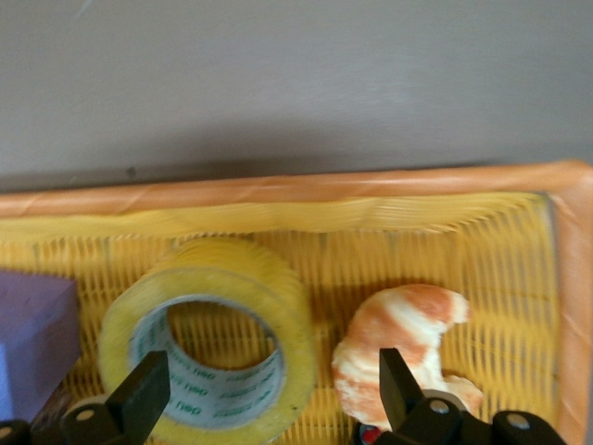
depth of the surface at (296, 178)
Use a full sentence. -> Relative to the camera, the surface at (296, 178) sits at a depth of 0.153 m.
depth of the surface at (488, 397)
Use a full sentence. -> Relative to the camera, the surface at (488, 397) sits at a depth of 0.212 m.
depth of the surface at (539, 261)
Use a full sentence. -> Relative to the camera, the surface at (539, 261) sits at a depth of 0.169 m.
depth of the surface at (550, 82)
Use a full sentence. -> Relative to the camera, the surface at (550, 82) sits at a depth of 0.198 m.
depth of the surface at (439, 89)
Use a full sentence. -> Relative to the camera, the surface at (439, 89) sits at a depth of 0.200 m.
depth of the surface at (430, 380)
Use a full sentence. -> Relative to the camera, the surface at (430, 380) sits at a depth of 0.199 m.
